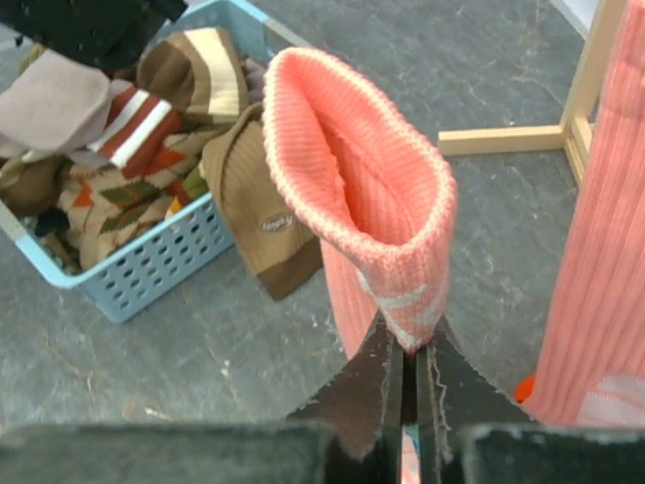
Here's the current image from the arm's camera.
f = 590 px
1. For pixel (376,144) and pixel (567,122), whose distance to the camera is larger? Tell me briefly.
Pixel (567,122) is the more distant one.
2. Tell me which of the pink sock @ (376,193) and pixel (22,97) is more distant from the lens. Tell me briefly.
It's pixel (22,97).
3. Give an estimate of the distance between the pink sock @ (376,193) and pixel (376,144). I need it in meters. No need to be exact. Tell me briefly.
Around 0.01m.
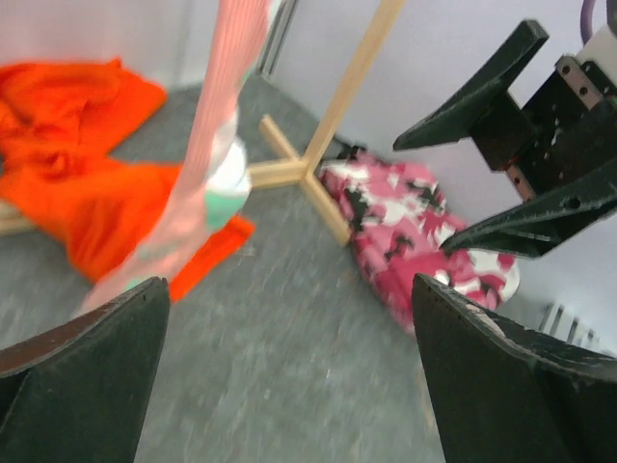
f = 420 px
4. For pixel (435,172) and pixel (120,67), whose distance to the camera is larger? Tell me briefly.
Pixel (435,172) is the more distant one.
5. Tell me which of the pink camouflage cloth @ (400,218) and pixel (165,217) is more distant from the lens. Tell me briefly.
It's the pink camouflage cloth @ (400,218).
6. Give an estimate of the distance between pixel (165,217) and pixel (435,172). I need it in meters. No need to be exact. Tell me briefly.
Around 0.59m.
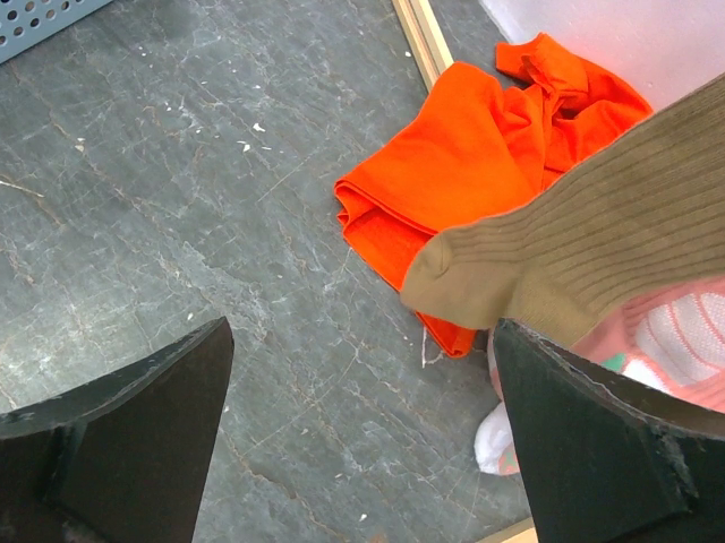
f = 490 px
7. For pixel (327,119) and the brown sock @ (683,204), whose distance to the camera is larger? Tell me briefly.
Pixel (327,119) is the more distant one.
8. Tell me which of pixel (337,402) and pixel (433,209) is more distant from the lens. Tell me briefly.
It's pixel (433,209).
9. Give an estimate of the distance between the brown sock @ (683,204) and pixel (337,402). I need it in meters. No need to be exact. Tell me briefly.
Around 0.27m.
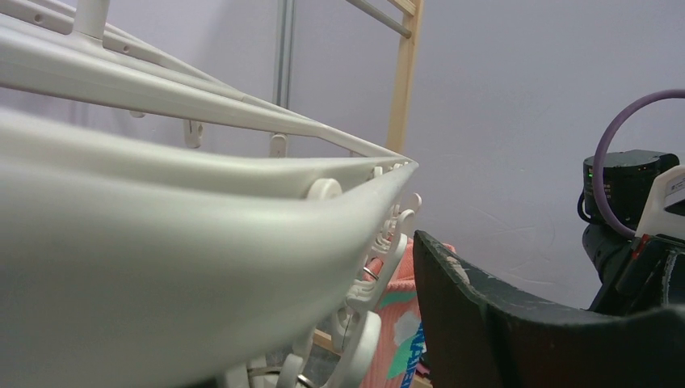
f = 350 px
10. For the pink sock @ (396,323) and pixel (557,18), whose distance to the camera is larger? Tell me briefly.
Pixel (557,18) is the more distant one.
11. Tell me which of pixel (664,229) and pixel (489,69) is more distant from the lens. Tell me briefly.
It's pixel (489,69).
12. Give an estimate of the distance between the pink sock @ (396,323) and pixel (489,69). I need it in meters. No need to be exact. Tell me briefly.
Around 0.62m.
